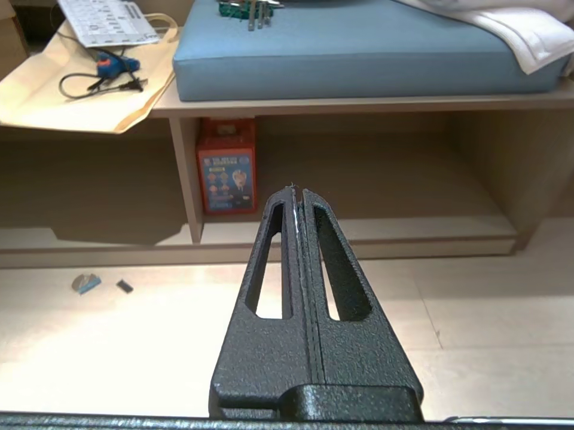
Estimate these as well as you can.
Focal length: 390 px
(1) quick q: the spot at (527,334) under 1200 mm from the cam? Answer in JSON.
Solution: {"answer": true}
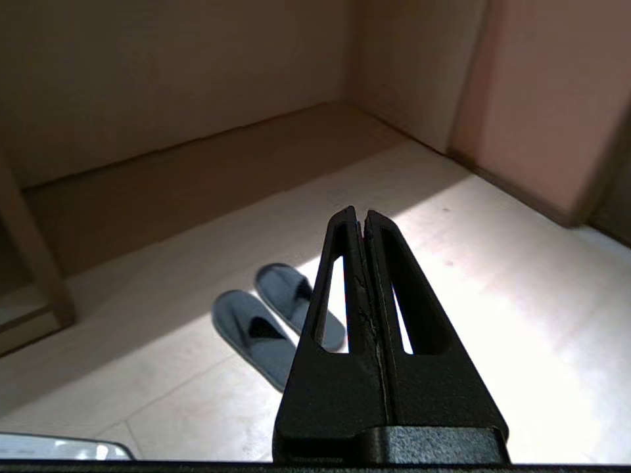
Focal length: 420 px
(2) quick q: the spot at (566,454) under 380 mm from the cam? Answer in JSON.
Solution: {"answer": false}
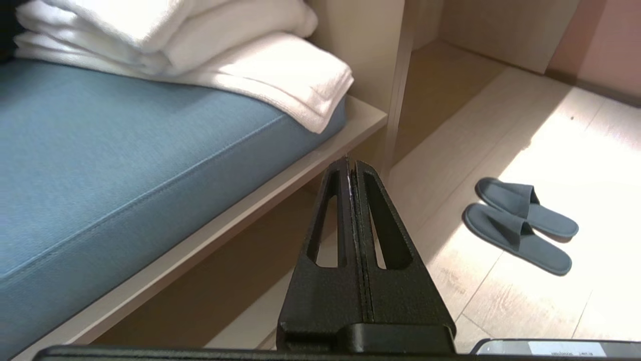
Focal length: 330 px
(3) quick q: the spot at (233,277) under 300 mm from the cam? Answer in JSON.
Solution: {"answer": false}
